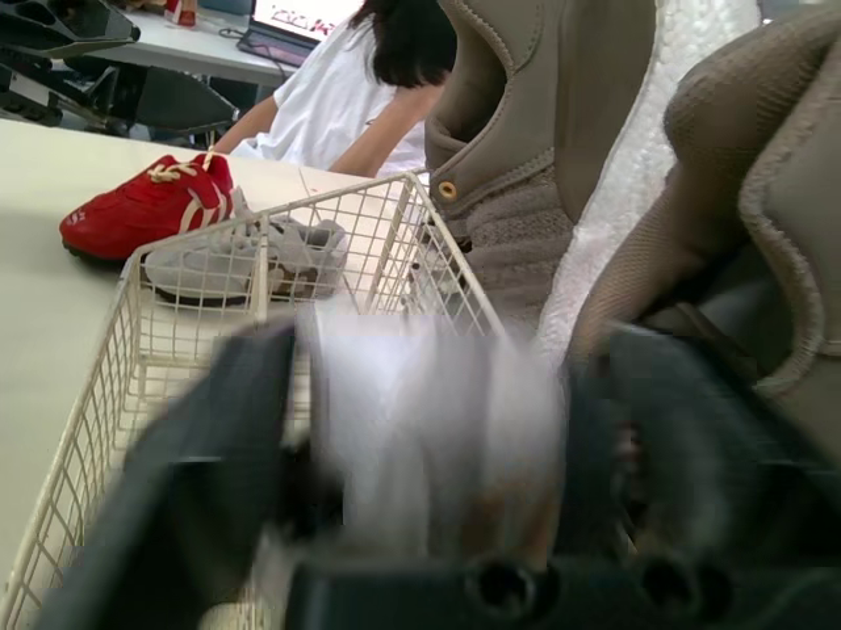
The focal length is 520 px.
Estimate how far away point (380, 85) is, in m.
0.900
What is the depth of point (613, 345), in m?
0.093
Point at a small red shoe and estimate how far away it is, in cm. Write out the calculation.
Location: (151, 204)
Opposite edges: (63, 241), (230, 172)
Size in the image = sqrt((230 - 63)^2 + (241 - 172)^2) = 181 px
Real size: about 16.1 cm
Depth = focal length * real size / size in the image = 520 * 16.1 / 181 = 46.3 cm
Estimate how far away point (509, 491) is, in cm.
7.8
